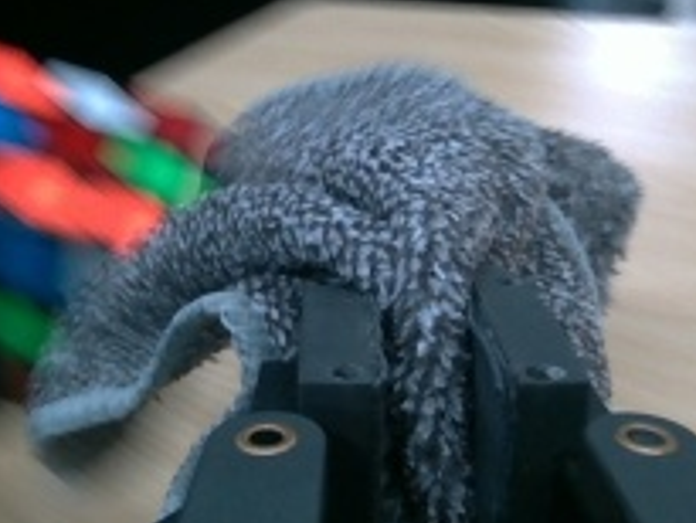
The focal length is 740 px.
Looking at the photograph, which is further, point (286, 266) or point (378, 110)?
point (378, 110)

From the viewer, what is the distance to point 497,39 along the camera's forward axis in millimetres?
515

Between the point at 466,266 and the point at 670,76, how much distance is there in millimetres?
379

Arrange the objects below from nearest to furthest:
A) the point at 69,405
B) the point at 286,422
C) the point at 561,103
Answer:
the point at 286,422
the point at 69,405
the point at 561,103

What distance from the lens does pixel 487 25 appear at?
0.539m

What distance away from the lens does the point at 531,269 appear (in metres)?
0.107

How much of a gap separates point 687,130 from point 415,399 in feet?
1.099

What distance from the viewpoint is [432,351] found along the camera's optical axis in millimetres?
85

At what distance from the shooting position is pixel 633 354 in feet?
0.841

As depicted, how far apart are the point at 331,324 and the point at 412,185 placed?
24 mm

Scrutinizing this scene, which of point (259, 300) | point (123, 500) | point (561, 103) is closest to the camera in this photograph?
point (259, 300)

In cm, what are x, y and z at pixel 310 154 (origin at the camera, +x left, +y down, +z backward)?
(0.6, -1.7, -11.5)

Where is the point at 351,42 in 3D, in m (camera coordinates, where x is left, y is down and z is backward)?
(-0.003, -0.170, -0.576)

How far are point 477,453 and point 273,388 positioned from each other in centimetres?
2.4

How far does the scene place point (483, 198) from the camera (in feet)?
0.324

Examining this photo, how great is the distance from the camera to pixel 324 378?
0.073m

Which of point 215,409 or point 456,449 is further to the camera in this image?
point 215,409

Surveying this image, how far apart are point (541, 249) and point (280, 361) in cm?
4.4

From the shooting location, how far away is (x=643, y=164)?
13.75 inches

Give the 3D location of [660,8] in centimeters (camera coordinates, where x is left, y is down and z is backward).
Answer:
(-76.5, -62.0, -181.0)

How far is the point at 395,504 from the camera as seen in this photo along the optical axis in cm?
8.5

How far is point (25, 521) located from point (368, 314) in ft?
0.730

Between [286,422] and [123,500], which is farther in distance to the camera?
[123,500]
